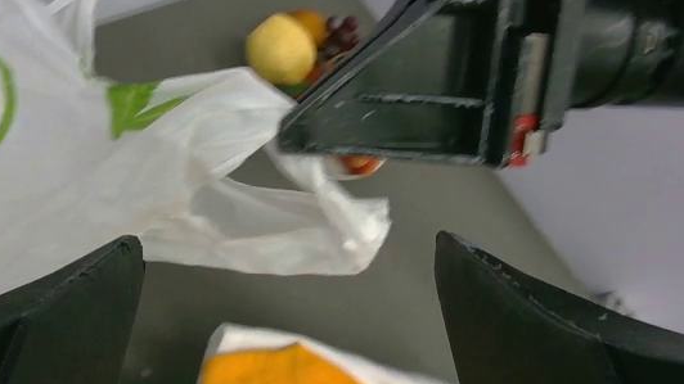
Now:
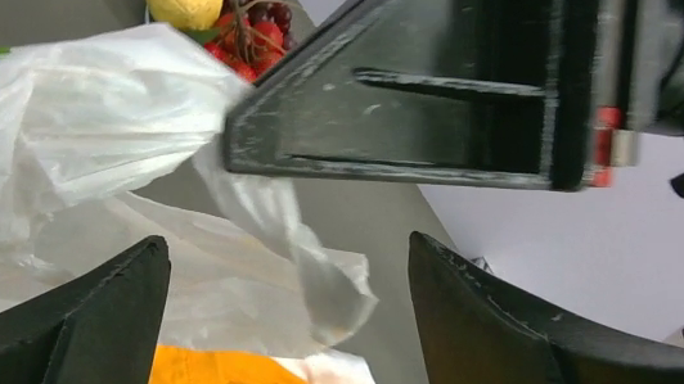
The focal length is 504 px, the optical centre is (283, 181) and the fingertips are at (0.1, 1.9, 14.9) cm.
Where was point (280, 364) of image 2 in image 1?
[363, 382]
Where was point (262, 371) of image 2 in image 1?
out of view
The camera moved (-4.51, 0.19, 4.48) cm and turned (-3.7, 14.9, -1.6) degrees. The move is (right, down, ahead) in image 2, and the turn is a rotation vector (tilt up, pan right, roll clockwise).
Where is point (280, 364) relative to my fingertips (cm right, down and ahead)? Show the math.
Same point in image 1: (363, 382)
Lens distortion: small
Corrected for the turn = (363, 382) rotated by (3.7, -14.9, 1.6) degrees = (226, 344)
Shift in x = 226 − 280 = -54 px
Pixels from centre = 226 − 283 = -57 px
Depth = (focal length × move right − pixels from centre × move ahead) ÷ shift = (504 × (-4.51) − (-57) × 4.48) ÷ (-54) = (-2273.04 − (-255.36)) ÷ (-54) = -2017.68 ÷ (-54) = 37.4 cm
Right of the camera = (x − centre x) × depth ÷ focal length = (280 − 283) × 37.4 ÷ 504 = -0.2 cm
Down from the camera = (y − centre y) × depth ÷ focal length = (364 − 181) × 37.4 ÷ 504 = 13.6 cm
Offset = (right, down, depth) − fingertips = (-0.2, 13.6, 37.4) − (0.1, 1.9, 14.9) = (-0.3, 11.7, 22.5) cm
Between the fingers? no
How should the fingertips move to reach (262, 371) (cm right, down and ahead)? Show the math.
Same point in image 1: out of view, so can't triangulate
Estimated depth ≈ 36.0 cm
Right of the camera = (x − centre x) × depth ÷ focal length = (262 − 283) × 36.0 ÷ 504 = -1.5 cm
Down from the camera = (y − centre y) × depth ÷ focal length = (371 − 181) × 36.0 ÷ 504 = 13.6 cm
Offset = (right, down, depth) − fingertips = (-1.5, 13.6, 36.0) − (0.1, 1.9, 14.9) = (-1.6, 11.7, 21.1) cm
Between the fingers? no
